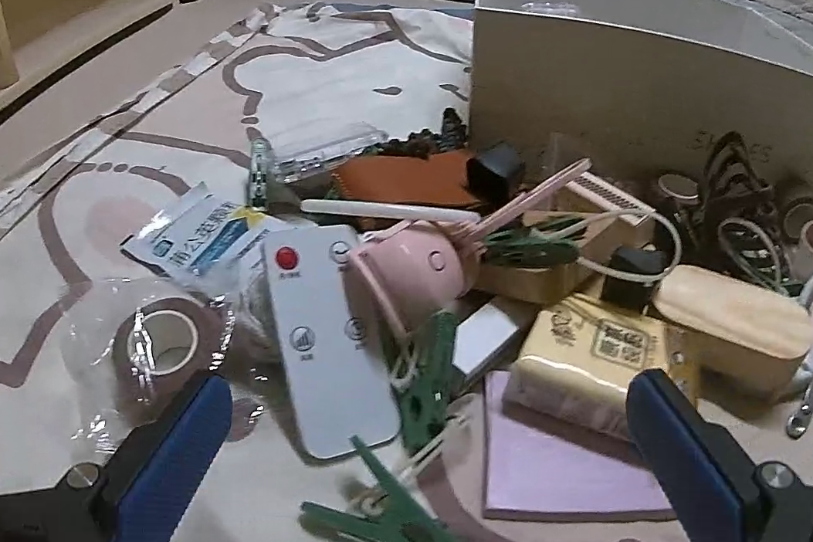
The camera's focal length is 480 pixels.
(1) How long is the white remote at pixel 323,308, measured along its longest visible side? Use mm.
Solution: 77
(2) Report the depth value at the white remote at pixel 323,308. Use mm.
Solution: 164
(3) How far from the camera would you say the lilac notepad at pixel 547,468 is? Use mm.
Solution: 149
